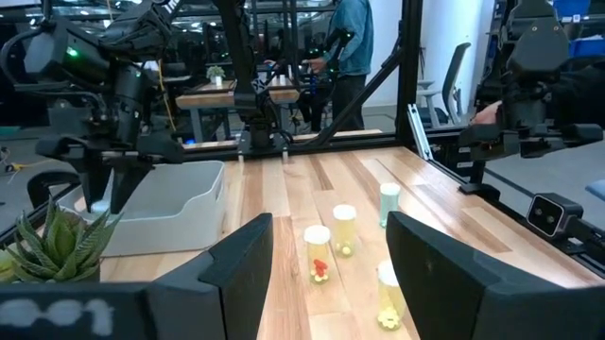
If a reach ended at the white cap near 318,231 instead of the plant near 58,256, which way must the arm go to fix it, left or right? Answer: Left.
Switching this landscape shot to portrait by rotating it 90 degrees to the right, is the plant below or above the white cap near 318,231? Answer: Above.
